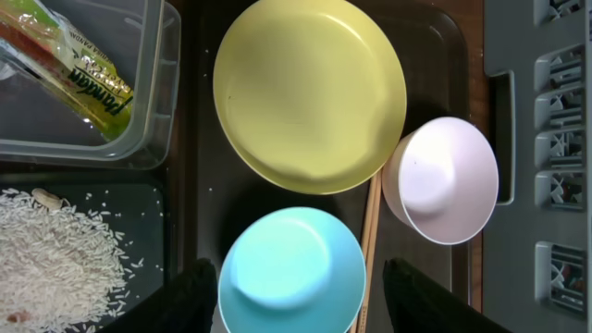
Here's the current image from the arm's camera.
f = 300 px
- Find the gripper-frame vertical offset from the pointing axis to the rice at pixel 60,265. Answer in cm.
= down: 9
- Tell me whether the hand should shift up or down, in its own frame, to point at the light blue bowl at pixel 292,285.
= down
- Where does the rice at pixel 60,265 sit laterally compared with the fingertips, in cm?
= left: 17
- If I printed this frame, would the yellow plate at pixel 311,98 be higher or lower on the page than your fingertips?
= higher
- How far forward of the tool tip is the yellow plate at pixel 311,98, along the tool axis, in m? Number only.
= 0.22
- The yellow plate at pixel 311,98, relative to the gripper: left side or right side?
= right
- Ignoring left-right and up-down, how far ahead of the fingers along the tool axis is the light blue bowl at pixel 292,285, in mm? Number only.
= 129
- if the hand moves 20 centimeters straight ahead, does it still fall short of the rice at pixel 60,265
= no
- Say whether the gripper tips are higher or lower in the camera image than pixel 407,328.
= higher
